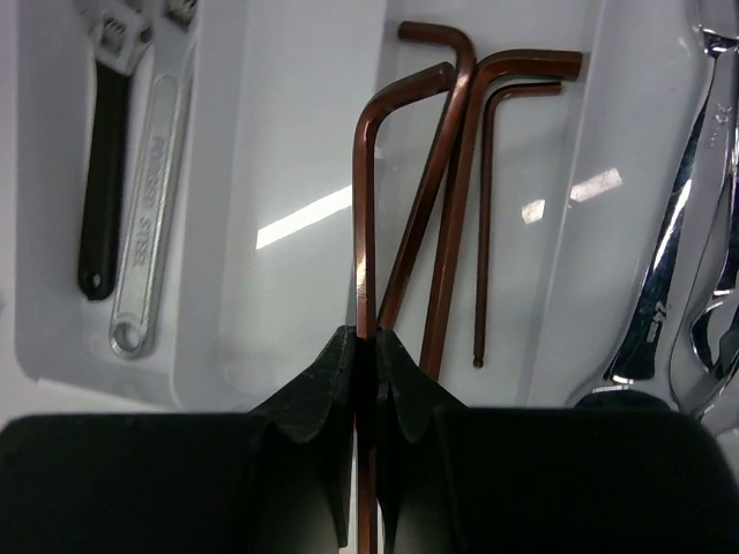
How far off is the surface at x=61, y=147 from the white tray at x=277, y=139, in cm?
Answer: 12.3 cm
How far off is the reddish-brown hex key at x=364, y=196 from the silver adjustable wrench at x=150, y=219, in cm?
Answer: 15.7 cm
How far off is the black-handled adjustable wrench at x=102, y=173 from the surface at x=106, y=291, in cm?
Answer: 6.7 cm
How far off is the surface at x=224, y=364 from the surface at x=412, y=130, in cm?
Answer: 15.5 cm
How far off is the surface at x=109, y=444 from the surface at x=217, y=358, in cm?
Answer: 22.2 cm
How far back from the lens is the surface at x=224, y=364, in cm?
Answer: 24.6 cm
